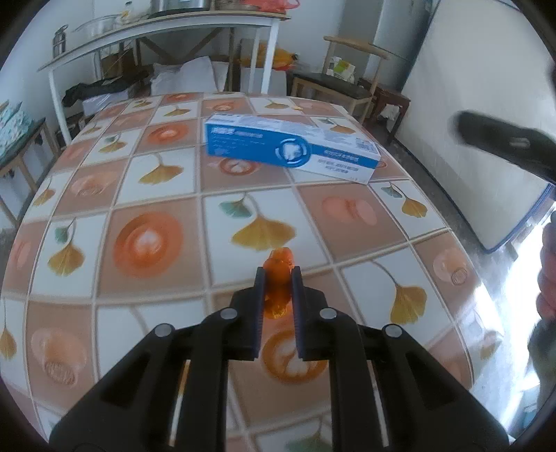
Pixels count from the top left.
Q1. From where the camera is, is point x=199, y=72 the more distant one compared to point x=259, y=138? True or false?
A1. true

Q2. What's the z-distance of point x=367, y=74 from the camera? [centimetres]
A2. approximately 138.6 cm

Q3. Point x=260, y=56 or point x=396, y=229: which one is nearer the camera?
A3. point x=396, y=229

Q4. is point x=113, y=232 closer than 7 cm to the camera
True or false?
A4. false

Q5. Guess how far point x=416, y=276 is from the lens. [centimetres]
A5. approximately 16.7 cm

